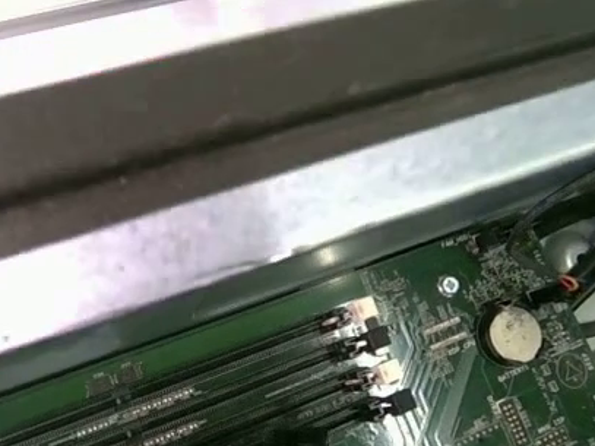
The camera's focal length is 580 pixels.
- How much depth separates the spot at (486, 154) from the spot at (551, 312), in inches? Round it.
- The spot at (551, 312) sits 7 inches further back.
